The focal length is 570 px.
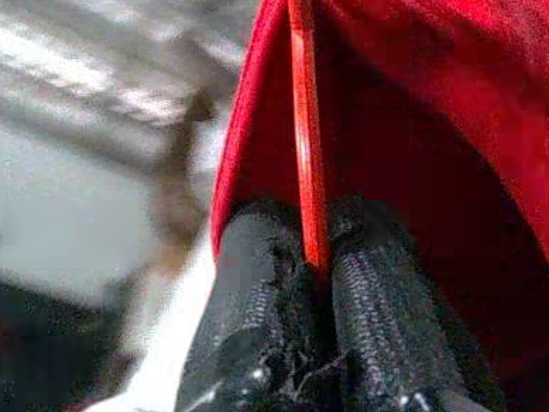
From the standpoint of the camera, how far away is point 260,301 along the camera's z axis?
66mm

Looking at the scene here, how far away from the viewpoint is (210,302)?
6.9 cm

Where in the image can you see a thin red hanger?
[294, 10]

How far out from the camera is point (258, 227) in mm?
77

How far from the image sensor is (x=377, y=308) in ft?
0.213

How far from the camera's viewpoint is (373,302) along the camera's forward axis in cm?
6.6

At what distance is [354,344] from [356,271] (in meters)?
0.010

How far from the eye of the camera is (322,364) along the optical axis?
6.3 cm

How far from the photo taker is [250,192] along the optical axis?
0.102 m

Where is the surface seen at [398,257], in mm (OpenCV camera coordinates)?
(15, 6, 71)

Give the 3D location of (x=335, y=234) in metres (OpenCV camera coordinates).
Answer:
(0.008, 0.004, 0.076)

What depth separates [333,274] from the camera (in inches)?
2.87
